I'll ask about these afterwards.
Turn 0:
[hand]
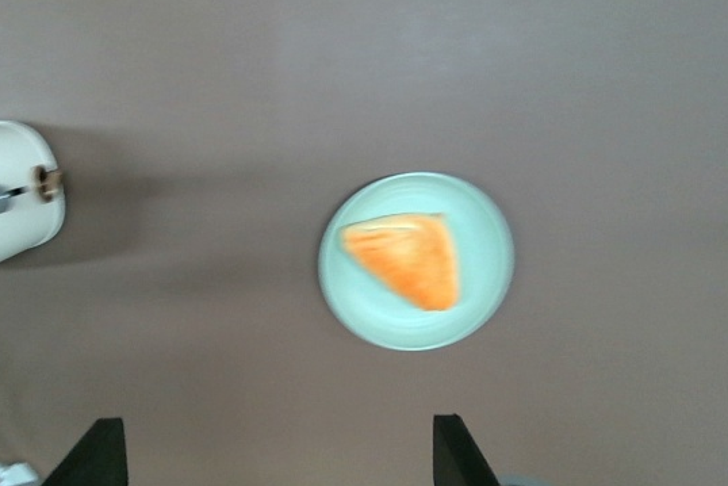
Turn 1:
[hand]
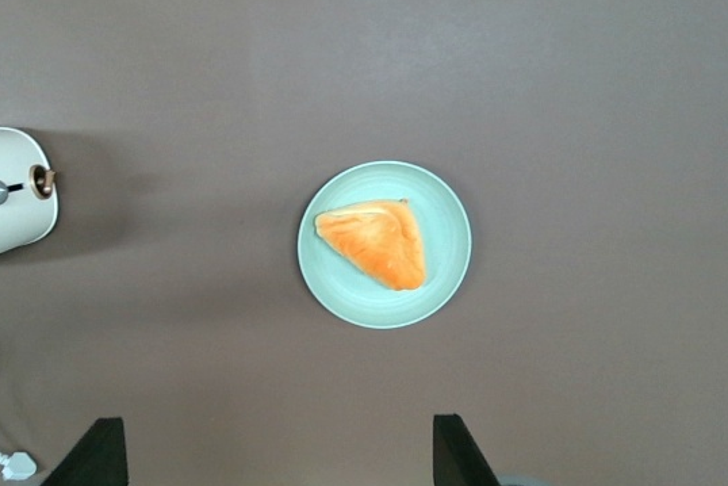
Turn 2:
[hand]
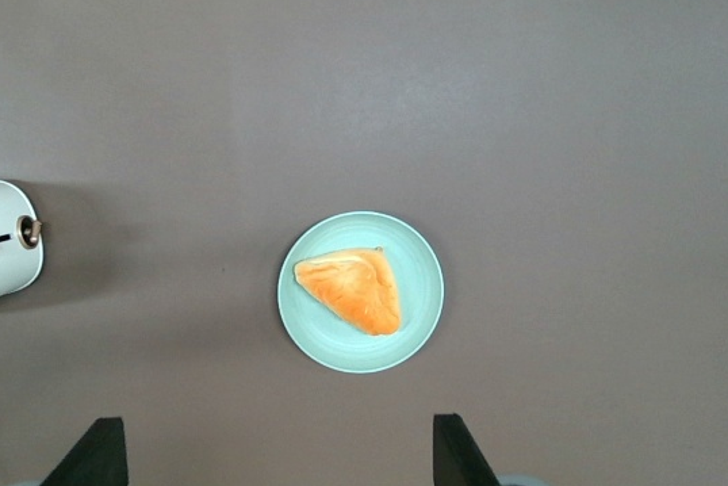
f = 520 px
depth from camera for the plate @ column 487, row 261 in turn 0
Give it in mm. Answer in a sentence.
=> Looking through the camera, the plate @ column 487, row 261 in turn 0 is about 562 mm away.
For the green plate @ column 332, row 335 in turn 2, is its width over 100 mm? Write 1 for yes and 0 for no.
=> 1
